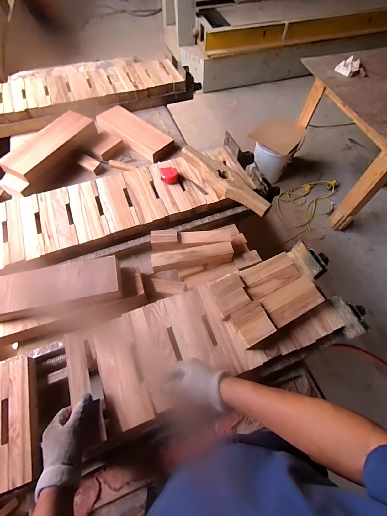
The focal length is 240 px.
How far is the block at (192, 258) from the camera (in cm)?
77.3
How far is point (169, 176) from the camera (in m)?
0.877
